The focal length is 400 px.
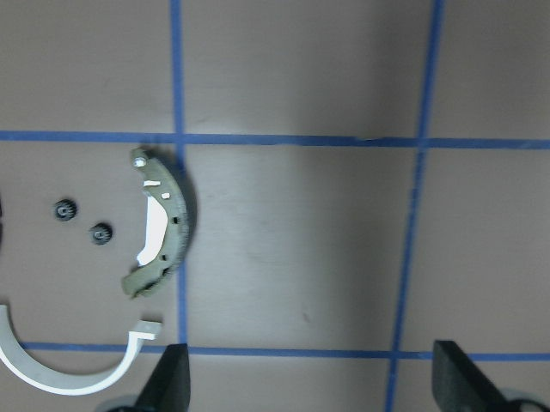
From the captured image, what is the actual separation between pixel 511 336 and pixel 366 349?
0.556 feet

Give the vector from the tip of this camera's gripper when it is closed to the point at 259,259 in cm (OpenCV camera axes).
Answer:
(-3.2, 0.2, 29.1)

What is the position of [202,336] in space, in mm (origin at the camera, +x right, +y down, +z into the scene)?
(-89, 154, 473)

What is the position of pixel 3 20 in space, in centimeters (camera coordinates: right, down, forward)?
(-28.0, -19.2, 40.4)

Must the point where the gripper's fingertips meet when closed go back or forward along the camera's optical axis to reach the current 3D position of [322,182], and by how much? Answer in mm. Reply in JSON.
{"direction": "forward", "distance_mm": 272}

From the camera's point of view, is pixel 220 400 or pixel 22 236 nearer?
pixel 22 236

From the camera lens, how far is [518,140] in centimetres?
41.9

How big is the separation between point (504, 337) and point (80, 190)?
0.51 metres

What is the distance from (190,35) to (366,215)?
264mm

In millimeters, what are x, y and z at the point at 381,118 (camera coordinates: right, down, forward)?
(110, -94, 417)

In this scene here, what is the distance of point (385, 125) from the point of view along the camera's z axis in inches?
16.49

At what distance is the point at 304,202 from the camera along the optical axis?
0.44 meters

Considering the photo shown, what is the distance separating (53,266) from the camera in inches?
18.02

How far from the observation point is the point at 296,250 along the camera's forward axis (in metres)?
0.45

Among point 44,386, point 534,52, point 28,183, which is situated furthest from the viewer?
point 44,386

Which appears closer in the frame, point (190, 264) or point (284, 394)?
point (190, 264)

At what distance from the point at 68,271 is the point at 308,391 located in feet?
1.04

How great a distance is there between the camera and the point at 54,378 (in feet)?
1.56

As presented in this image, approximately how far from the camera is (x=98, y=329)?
0.47 m

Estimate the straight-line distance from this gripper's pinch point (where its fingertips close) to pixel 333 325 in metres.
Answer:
0.32

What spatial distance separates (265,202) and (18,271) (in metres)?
0.30

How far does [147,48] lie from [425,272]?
0.39 metres

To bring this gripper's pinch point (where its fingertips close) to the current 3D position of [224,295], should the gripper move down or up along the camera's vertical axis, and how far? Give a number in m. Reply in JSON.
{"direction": "down", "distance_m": 0.045}

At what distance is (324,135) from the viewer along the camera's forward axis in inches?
16.61

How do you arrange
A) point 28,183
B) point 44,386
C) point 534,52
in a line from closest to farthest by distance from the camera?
point 534,52, point 28,183, point 44,386

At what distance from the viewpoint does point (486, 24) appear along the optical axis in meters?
0.40
